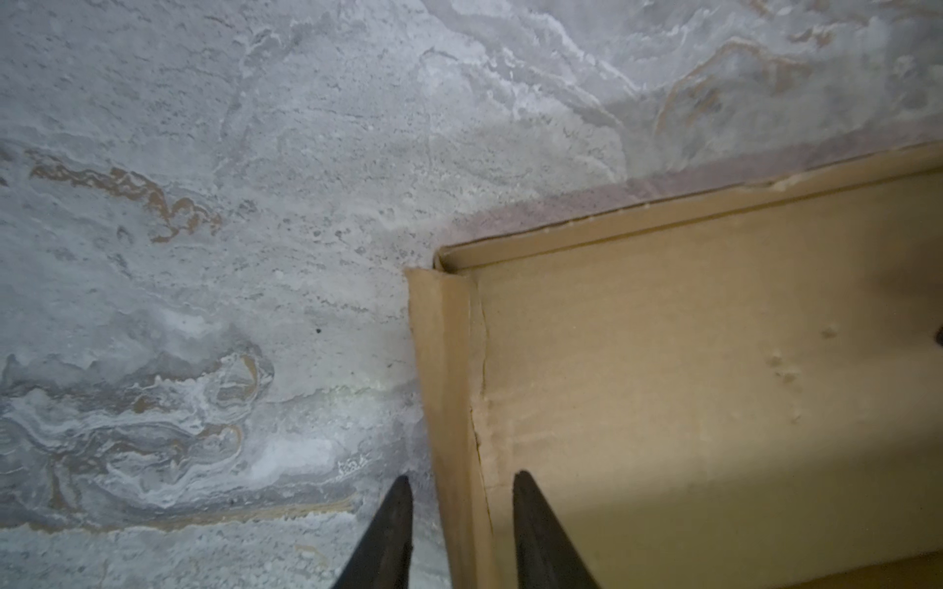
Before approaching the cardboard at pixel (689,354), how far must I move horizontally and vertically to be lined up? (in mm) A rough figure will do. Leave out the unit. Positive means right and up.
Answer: 94, 10
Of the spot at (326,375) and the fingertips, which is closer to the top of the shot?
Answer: the spot at (326,375)
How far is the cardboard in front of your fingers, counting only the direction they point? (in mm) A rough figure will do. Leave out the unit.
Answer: 49
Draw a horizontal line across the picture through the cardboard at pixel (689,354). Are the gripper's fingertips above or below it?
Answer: below
